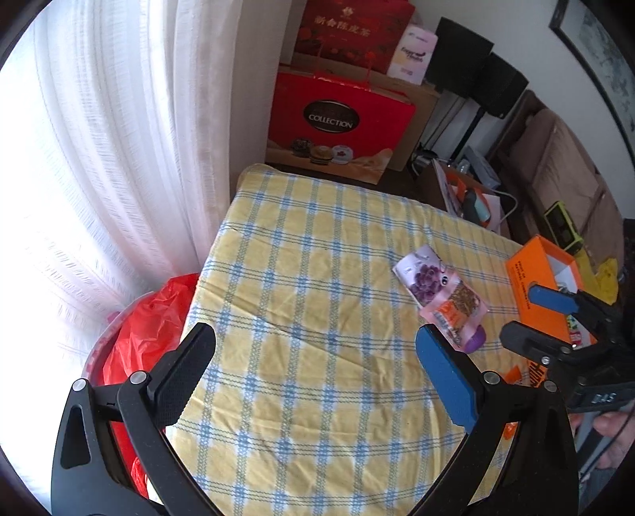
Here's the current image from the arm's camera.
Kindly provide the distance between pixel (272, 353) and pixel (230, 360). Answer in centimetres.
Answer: 3.3 centimetres
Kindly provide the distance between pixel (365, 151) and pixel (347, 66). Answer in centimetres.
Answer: 20.4 centimetres
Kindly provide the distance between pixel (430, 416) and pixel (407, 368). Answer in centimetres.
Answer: 5.2 centimetres
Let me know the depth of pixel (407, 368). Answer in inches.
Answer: It's about 7.2 inches away.
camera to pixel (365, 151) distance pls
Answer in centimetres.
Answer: That's 51.3 centimetres.
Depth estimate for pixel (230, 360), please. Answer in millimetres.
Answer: It's 163 millimetres away.
